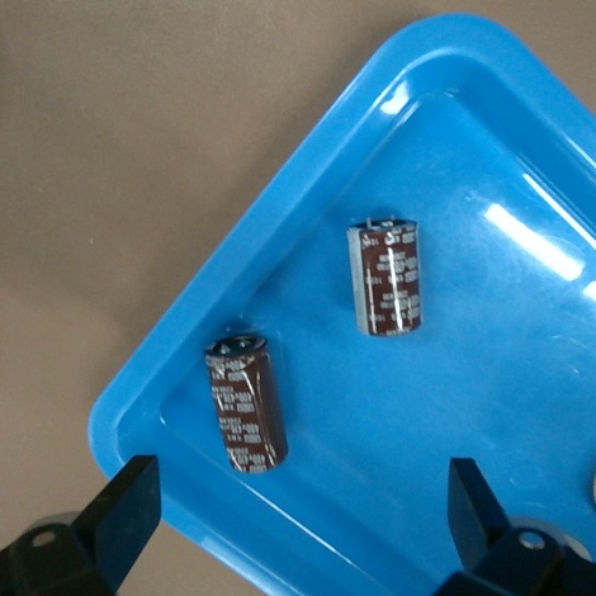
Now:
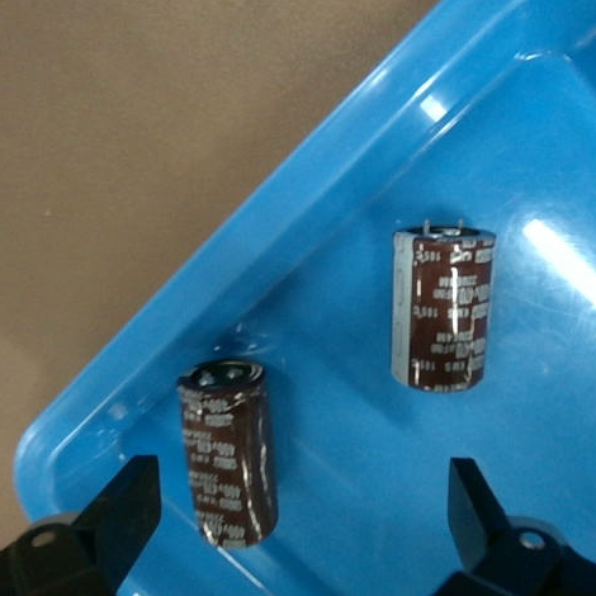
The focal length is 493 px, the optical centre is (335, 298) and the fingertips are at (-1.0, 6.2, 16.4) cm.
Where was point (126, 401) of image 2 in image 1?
[165, 374]
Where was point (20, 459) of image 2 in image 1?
[92, 427]
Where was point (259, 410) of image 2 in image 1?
[265, 366]
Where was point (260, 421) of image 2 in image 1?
[267, 375]
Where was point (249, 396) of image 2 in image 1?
[257, 357]
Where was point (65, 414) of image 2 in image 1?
[120, 390]
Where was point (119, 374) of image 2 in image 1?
[158, 356]
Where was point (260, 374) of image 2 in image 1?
[263, 342]
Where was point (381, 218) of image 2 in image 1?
[339, 218]
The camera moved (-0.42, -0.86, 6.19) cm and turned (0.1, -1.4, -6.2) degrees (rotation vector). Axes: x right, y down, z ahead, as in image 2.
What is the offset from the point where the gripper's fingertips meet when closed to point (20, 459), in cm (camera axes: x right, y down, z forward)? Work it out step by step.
Match in image 1: (92, 427)
Lens distortion: small
Without the rotation = (92, 427) rotated by (-0.1, 1.4, 6.2) degrees = (94, 400)
Disparity in x = 94 − 20 = 74 px
Pixels from centre = 94 − 335 = -241 px
Depth = (focal length × move right − pixels from centre × move ahead) ÷ disparity = (493 × (-0.42) − (-241) × 6.19) ÷ 74 = (-207.06 − (-1491.79)) ÷ 74 = 1284.73 ÷ 74 = 17.4 cm
Right of the camera ≈ -11.3 cm
Down from the camera ≈ 5.7 cm
From the fingertips = (right, down, depth) − fingertips = (-11.3, 5.7, 17.4) − (-1.0, 6.2, 16.4) = (-10.3, -0.5, 1.0) cm
Between the fingers? no
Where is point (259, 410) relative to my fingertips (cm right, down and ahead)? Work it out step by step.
Match in image 1: (265, 366)
Lens distortion: small
Without the rotation = (265, 366) rotated by (-0.1, 1.4, 6.2) degrees = (270, 359)
Disparity in y = 359 − 410 = -51 px
Pixels from centre = 359 − 298 = 61 px
Depth = (focal length × move down − pixels from centre × move ahead) ÷ disparity = (493 × (-0.86) − 61 × 6.19) ÷ (-51) = (-423.98 − 377.59) ÷ (-51) = -801.57 ÷ (-51) = 15.7 cm
Right of the camera = (x − centre x) × depth ÷ focal length = (259 − 335) × 15.7 ÷ 493 = -2.4 cm
Down from the camera = (y − centre y) × depth ÷ focal length = (410 − 298) × 15.7 ÷ 493 = 3.6 cm
From the fingertips = (right, down, depth) − fingertips = (-2.4, 3.6, 15.7) − (-1.0, 6.2, 16.4) = (-1.4, -2.6, -0.7) cm
Between the fingers? no
